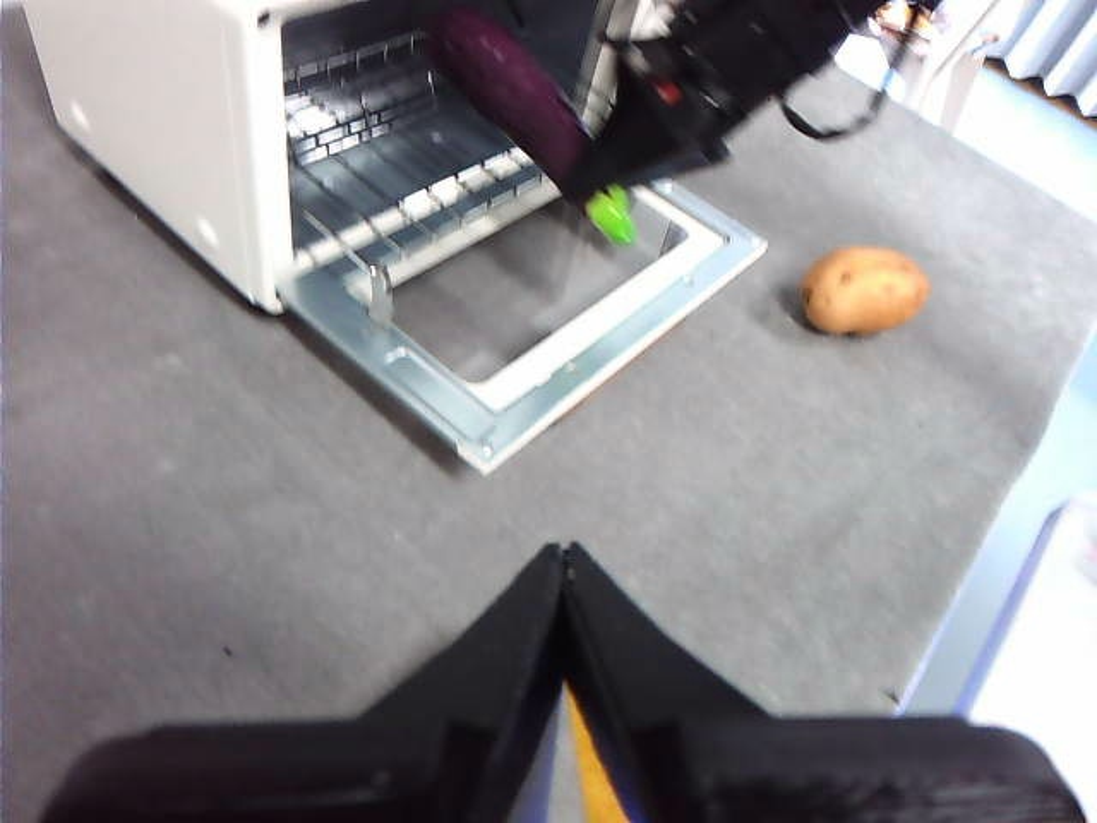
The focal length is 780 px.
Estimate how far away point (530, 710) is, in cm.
9.2
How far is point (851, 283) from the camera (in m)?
0.541
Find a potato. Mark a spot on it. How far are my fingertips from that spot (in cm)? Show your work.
Where the fingertips would meet: at (567, 599), depth ~ 12.3 cm
Potato: at (863, 290), depth ~ 54.1 cm
Forward = object depth - fingertip depth = 54.1 - 12.3 = 41.8 cm
Right of the fingertips ~ 20.7 cm
Down from the fingertips ~ -11.4 cm
Total distance = sqrt(forward**2 + right**2 + down**2) = sqrt(41.8**2 + 20.7**2 + (-11.4)**2) = 48.0 cm
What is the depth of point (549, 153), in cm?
42.2
